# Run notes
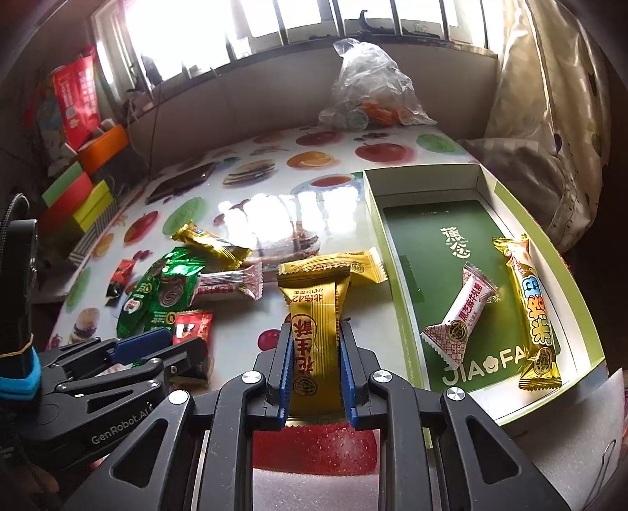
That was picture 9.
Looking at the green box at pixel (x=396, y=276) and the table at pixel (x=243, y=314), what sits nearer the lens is the green box.
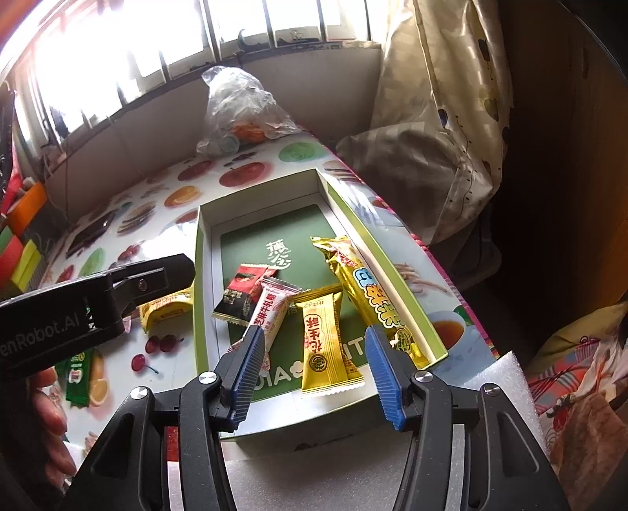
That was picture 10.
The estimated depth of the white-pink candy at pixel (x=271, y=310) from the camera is 172mm.
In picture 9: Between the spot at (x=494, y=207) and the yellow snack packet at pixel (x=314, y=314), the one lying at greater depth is the spot at (x=494, y=207).
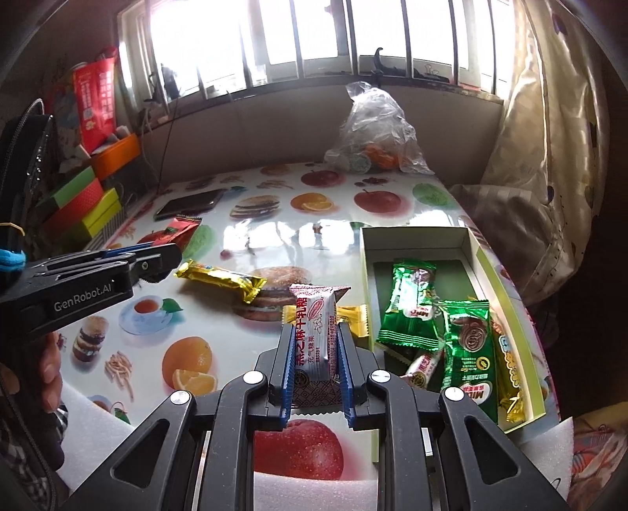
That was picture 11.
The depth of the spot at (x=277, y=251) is 327mm.
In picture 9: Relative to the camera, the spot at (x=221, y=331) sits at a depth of 184mm.
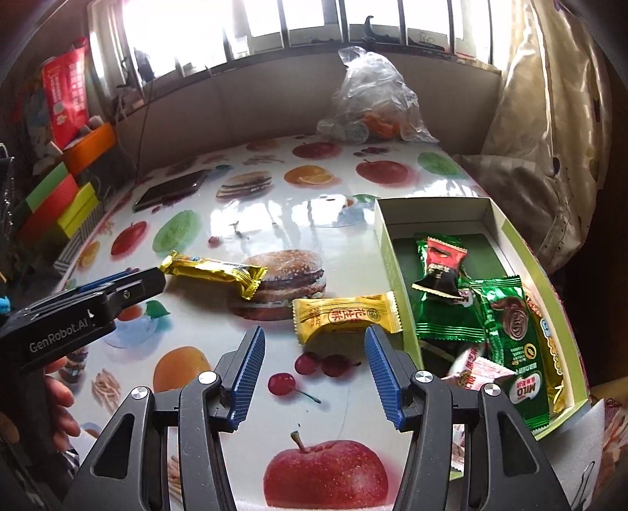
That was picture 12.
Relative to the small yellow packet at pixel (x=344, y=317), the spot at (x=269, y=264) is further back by 71mm.
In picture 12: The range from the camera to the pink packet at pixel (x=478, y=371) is 118mm.
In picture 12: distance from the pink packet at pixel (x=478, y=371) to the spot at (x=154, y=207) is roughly 512mm
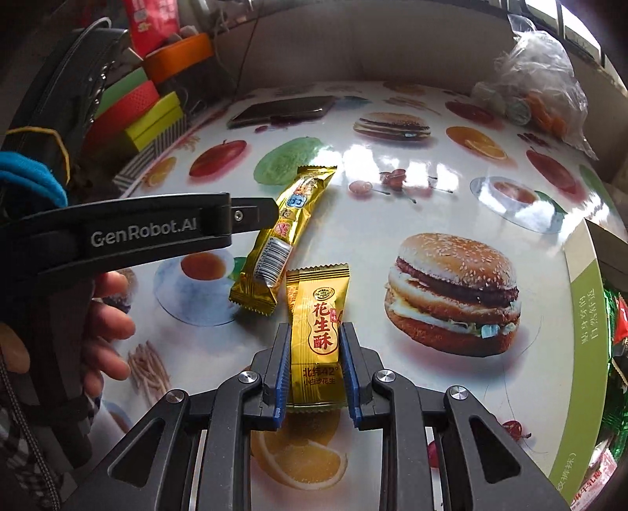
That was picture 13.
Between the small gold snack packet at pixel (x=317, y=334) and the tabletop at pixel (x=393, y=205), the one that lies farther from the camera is the tabletop.
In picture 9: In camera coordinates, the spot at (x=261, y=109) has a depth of 508mm.
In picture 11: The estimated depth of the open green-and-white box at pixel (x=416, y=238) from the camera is 282mm.
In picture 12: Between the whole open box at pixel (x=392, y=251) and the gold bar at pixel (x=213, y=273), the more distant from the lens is the gold bar.
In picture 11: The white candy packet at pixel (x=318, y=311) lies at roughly 116mm from the camera.
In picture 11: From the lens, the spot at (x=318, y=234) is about 342mm away.
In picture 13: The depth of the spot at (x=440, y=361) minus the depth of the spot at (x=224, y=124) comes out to -238mm.
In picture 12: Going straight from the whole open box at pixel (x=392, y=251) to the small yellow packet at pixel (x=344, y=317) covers 64mm.
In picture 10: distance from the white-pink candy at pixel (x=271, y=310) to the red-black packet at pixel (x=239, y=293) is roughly 34mm
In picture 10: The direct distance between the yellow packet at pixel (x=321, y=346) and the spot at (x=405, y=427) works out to 89mm.
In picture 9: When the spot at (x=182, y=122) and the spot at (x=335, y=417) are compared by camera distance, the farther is the spot at (x=182, y=122).
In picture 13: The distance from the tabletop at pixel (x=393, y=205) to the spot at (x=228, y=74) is 570mm.
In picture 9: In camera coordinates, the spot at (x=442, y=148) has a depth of 323mm.
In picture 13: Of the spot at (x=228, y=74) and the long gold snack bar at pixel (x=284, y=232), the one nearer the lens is the long gold snack bar at pixel (x=284, y=232).
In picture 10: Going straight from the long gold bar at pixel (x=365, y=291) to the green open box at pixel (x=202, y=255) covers 156mm.
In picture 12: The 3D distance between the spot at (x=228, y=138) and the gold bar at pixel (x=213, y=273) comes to 475mm.
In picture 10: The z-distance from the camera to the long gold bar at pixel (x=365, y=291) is 164mm.
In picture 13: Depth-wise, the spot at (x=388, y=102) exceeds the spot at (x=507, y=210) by 136mm.
